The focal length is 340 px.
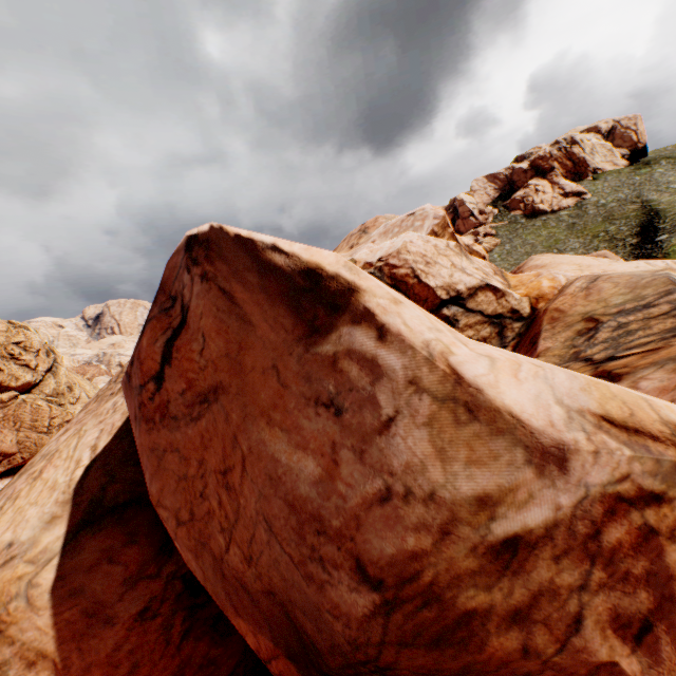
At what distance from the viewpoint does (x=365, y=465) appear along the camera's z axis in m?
4.34

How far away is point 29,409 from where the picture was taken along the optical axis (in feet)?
158

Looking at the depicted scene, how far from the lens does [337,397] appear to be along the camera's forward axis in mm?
4574

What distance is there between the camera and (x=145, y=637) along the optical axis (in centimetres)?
857

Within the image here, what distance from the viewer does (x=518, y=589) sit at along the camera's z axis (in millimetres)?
3859

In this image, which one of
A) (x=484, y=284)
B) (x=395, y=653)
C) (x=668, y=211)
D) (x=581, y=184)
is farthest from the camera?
(x=581, y=184)

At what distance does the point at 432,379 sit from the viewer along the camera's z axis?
13.5 feet

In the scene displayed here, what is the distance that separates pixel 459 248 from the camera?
1928cm

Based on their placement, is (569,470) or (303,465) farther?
(303,465)

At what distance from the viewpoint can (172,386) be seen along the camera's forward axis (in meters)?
6.91

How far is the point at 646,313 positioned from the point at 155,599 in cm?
1740

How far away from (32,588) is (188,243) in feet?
31.0

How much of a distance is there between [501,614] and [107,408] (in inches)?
542

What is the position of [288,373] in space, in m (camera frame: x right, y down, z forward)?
(-0.74, 0.53, 5.06)

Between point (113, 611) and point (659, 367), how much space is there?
1488 centimetres

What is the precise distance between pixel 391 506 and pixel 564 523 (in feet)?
6.20

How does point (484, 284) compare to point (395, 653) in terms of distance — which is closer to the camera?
point (395, 653)

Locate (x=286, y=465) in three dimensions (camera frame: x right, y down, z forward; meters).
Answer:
(-0.75, 1.87, 4.96)

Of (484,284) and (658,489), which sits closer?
(658,489)

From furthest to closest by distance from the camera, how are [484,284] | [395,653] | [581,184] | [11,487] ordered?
[581,184] > [484,284] > [11,487] > [395,653]

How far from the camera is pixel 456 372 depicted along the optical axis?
4.05 m

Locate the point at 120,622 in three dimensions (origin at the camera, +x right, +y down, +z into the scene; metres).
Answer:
(-5.38, 7.06, 8.38)

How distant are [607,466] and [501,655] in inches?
101
